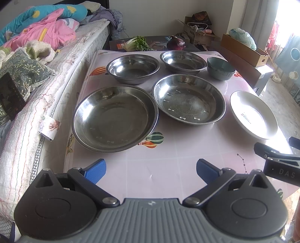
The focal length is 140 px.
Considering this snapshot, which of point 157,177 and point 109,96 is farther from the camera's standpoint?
point 109,96

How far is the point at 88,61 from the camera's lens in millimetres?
718

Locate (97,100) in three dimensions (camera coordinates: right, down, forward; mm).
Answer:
(-142, -70, 342)

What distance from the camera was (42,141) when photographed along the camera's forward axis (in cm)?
30.5

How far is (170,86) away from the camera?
39.8cm

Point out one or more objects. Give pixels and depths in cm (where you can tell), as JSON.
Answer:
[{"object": "red cabbage", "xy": [175, 42], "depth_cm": 64.5}, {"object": "table", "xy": [164, 164], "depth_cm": 26.9}, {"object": "white plate", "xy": [253, 114], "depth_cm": 35.1}, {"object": "teal ceramic bowl", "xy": [221, 68]}, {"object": "bed", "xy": [47, 96], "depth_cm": 30.2}]

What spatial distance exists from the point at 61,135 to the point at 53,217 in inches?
17.81

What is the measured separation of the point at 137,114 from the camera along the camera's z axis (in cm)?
33.5

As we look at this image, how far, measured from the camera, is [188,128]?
1.063 feet

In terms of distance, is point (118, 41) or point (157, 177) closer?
point (157, 177)

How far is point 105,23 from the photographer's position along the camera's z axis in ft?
3.35

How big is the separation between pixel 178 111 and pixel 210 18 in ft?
6.04

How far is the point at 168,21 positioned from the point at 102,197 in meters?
2.12

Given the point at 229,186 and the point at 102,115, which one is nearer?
the point at 229,186

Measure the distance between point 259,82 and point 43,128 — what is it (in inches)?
52.45

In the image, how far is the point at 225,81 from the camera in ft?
1.50

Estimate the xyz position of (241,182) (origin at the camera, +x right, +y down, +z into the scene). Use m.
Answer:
(0.059, 0.037, 0.074)

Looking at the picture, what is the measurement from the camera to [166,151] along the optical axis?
286mm
